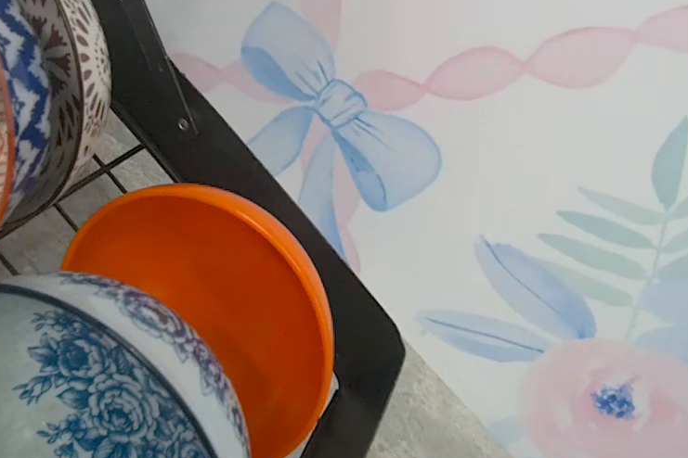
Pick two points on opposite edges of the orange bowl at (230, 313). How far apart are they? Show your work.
True size ≈ 10.4 cm
Edges: (123, 195), (326, 406)
Apparent size = sqrt((326 - 123)^2 + (406 - 195)^2) = 293 px
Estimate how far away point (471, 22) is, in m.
0.34
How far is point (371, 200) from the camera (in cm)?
41.2
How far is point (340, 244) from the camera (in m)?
0.43
